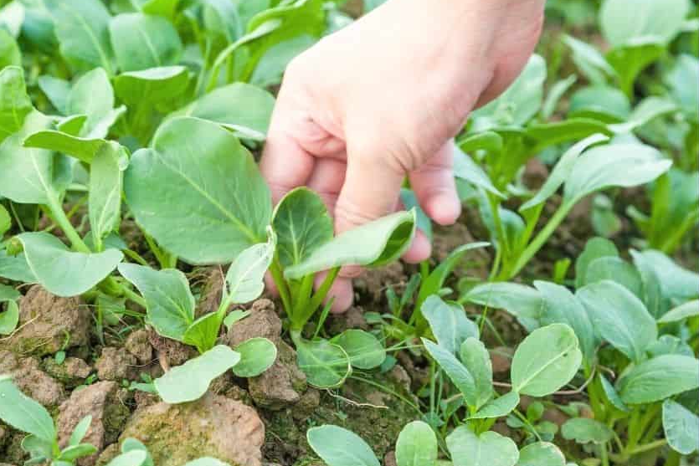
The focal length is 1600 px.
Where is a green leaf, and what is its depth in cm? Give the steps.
Position in the image: (198, 192)
Opposite edges: (153, 141), (250, 243)
Span in pixels = √((250 − 153)² + (243 − 141)²) = 141 px
Real span ≈ 6.0 cm
Distance = focal length × real span ÷ span in pixels = 1600 × 6.0 ÷ 141 = 68.1 cm
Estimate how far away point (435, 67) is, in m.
0.650
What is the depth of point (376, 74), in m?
0.656
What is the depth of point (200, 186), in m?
0.681
